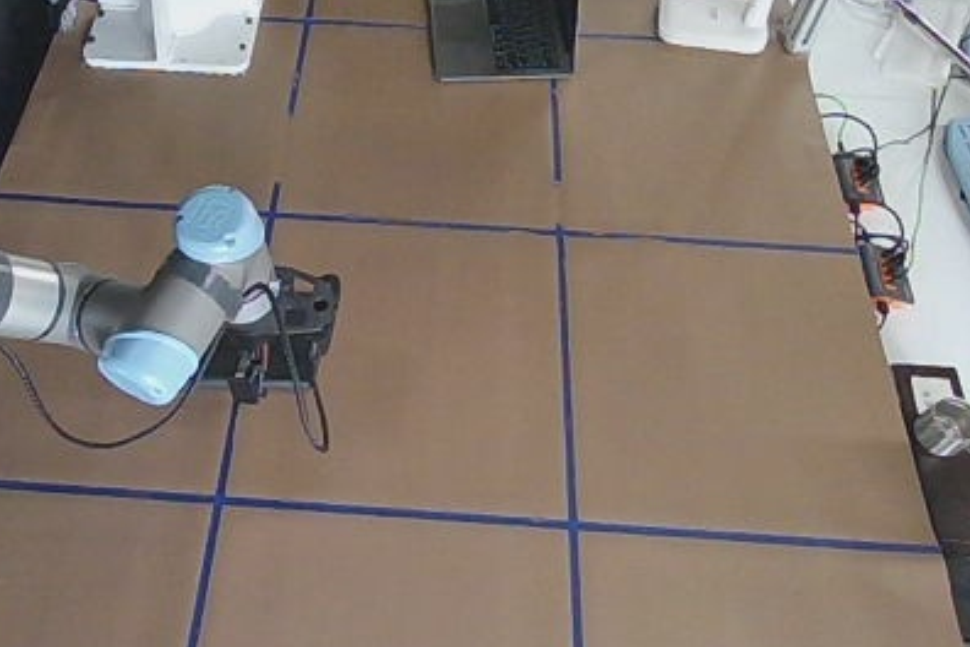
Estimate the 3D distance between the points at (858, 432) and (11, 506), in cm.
98.7
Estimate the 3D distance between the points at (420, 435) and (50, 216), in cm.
60.3
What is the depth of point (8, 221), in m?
1.248
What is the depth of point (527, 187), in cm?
128.7
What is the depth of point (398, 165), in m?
1.309
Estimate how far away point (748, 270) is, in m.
1.205
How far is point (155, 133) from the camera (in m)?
1.346
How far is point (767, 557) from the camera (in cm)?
98.6
